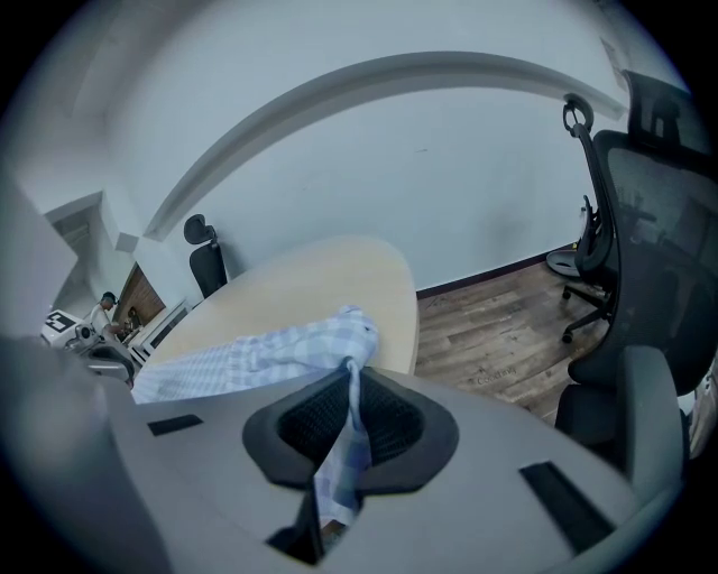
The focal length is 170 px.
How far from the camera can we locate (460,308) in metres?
1.05

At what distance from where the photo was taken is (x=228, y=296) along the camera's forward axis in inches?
22.12

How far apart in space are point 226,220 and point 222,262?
0.32m

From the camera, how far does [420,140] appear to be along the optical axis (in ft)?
2.42

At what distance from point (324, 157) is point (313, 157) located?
64 mm

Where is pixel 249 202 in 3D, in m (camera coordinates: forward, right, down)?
(0.946, -0.682, -0.528)

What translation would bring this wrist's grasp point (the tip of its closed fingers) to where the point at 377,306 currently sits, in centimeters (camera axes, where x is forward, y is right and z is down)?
(12.1, 3.8, -2.2)

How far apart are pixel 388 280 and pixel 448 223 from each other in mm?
958

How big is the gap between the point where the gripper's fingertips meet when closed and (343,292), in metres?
0.18

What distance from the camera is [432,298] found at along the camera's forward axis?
1218 millimetres

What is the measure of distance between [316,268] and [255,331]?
206mm

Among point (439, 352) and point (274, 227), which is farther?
point (274, 227)

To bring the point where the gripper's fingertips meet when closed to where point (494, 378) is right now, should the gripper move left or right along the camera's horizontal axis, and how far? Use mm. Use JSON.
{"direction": "right", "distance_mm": 673}

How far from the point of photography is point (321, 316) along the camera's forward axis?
220 millimetres

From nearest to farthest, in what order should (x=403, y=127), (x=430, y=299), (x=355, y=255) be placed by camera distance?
(x=355, y=255)
(x=403, y=127)
(x=430, y=299)

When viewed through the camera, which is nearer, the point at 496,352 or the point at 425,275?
the point at 496,352

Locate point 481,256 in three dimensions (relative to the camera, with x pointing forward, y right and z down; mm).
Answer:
(1060, 920, -197)

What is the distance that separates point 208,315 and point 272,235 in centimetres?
72.7

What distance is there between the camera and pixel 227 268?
3.953 feet

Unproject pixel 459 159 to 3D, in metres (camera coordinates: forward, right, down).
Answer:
(0.765, 0.605, -0.715)

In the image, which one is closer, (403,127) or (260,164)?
(403,127)

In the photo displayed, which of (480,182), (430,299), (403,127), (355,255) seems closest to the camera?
(355,255)

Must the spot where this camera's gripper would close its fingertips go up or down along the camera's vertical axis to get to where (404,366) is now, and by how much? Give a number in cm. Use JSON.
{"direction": "down", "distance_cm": 2.5}

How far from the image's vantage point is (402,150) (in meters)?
0.78

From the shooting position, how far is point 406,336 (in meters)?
0.17

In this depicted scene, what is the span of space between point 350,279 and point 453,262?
1068 mm

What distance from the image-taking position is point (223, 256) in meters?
1.15
